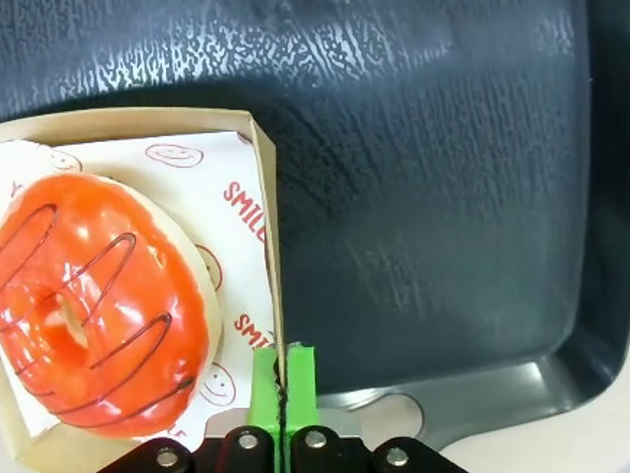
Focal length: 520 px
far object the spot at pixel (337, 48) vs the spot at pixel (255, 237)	the spot at pixel (337, 48)
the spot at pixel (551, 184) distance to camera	0.208 m
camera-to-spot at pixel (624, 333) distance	0.213 m
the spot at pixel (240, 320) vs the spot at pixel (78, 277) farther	the spot at pixel (240, 320)
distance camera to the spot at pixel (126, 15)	0.170 m
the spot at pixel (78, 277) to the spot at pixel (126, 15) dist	0.100 m
